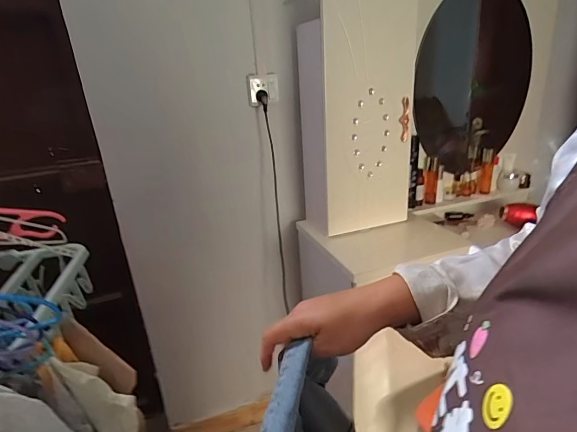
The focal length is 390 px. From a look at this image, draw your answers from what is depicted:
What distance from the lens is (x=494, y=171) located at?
138.9 cm

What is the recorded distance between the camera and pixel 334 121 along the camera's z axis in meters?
0.989

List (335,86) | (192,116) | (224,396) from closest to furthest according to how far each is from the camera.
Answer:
(335,86)
(192,116)
(224,396)

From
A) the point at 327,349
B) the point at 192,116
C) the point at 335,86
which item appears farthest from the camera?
the point at 192,116

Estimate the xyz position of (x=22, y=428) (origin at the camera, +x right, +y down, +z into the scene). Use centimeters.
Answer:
(-23.6, 18.9, 34.5)

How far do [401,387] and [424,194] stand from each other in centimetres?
61.7

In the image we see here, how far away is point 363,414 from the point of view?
1.131m

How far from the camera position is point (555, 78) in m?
1.410

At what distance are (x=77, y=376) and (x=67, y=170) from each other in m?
0.823

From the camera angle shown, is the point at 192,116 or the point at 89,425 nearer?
the point at 89,425

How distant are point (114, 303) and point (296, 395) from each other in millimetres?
1196

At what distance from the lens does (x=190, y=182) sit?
1.232 metres

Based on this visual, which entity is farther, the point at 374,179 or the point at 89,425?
the point at 374,179

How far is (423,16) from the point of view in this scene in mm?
1067

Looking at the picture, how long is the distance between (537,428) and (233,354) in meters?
1.396

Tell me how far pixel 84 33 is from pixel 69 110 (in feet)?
1.088

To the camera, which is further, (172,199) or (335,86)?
(172,199)

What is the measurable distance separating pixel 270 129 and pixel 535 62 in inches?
38.30

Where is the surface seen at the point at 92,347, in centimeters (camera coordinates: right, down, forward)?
(-32.6, 21.9, 64.6)

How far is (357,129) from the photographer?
1.030m

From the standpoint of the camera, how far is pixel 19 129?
1.128 metres

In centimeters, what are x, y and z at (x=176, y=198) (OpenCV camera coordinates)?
(-36.2, -5.7, 125.7)

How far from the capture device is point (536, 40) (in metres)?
1.288
